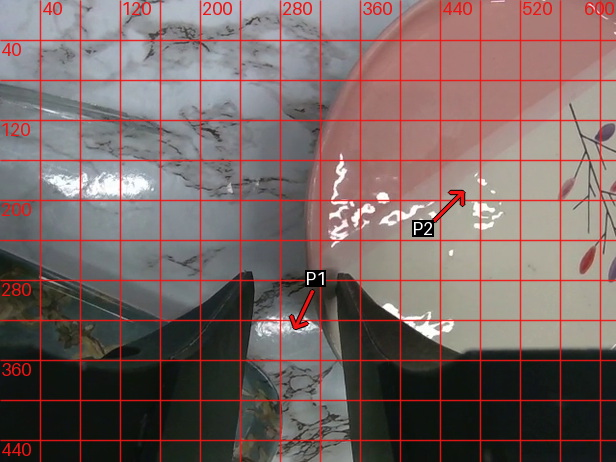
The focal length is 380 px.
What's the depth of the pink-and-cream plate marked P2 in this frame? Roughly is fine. 179 millimeters.
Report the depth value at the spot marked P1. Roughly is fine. 198 millimeters.
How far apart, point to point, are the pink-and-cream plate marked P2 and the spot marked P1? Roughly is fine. 107 millimeters.
